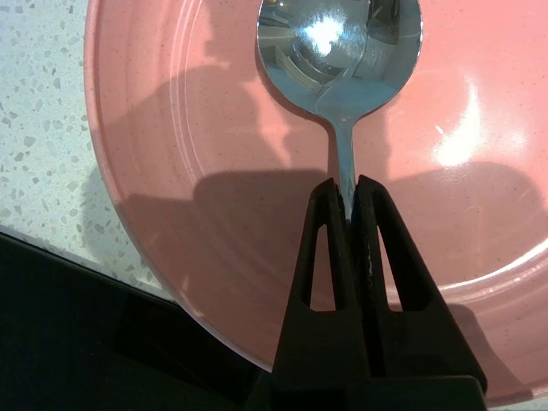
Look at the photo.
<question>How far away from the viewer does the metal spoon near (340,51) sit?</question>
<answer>12.5 cm</answer>
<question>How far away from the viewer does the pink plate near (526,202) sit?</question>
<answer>12.0 cm</answer>
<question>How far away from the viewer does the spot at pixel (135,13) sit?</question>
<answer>13.0 cm</answer>
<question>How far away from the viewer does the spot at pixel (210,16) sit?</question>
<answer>13.6 cm</answer>
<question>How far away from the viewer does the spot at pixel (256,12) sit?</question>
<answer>13.4 cm</answer>
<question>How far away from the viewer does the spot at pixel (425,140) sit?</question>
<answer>12.9 cm</answer>
